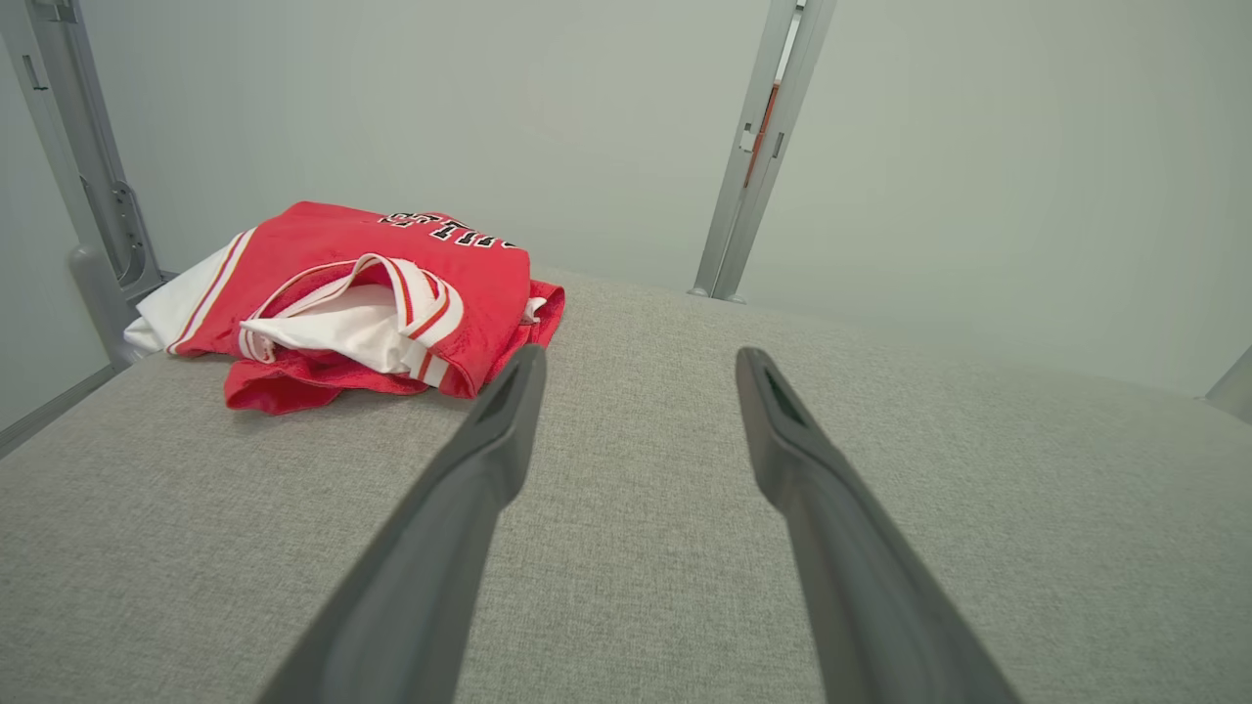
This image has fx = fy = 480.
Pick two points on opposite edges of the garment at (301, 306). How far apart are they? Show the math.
True size ≈ 28.4 cm
Endpoints: (136, 320), (556, 286)
Apparent size = √((556 − 136)² + (320 − 286)²) = 421 px
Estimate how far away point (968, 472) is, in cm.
30.6
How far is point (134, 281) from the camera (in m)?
0.810
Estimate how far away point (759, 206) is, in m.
0.719
